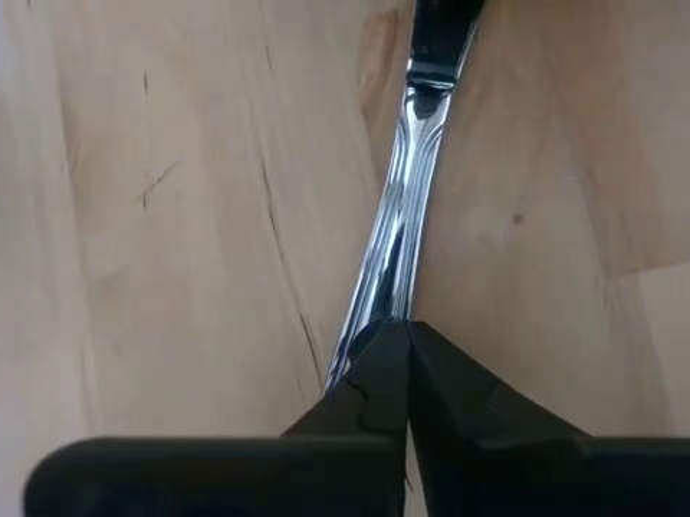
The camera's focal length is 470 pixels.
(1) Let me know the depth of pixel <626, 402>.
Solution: 7.1 centimetres
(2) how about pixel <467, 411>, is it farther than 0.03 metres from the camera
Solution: Yep
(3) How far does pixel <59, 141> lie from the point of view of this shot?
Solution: 9.7 centimetres
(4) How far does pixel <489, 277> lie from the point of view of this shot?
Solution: 7.5 centimetres
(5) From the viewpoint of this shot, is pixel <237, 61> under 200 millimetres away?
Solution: Yep
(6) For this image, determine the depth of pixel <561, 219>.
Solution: 7.3 centimetres
